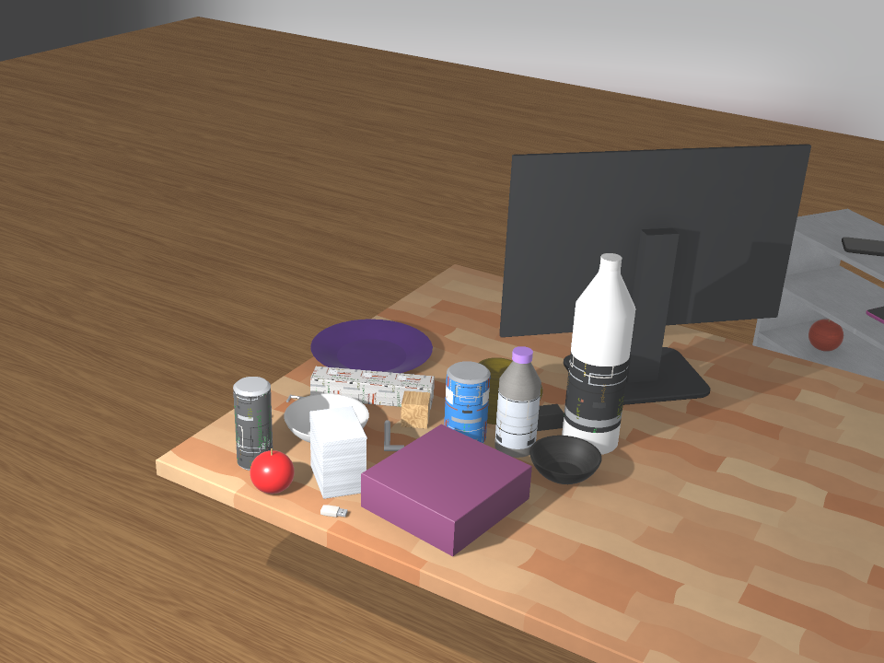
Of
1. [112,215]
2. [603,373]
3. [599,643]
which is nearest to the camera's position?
[599,643]

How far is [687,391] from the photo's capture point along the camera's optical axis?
6.138 ft

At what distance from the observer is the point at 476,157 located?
5.059 meters

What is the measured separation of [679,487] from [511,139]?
12.646 ft

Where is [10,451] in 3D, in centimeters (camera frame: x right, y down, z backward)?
(-109.0, 30.4, -280.8)

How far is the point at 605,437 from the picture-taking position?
5.559 ft

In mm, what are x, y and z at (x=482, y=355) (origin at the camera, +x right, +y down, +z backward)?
(71, 43, -1976)

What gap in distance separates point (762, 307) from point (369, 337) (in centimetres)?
69.2

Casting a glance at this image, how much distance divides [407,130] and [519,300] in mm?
3712

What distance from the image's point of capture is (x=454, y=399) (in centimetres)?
166.8

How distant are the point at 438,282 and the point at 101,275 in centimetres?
190.1

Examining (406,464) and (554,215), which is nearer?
(406,464)

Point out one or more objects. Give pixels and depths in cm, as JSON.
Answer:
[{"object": "hex key", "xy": [388, 438], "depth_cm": 170.8}, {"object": "bowl", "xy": [564, 459], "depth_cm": 167.9}]

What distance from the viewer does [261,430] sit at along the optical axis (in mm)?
1600

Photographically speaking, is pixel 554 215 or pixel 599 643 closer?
pixel 599 643

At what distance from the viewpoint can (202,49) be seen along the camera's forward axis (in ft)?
21.906

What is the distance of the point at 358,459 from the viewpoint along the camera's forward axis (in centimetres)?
156.3

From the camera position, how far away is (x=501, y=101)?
5904 mm
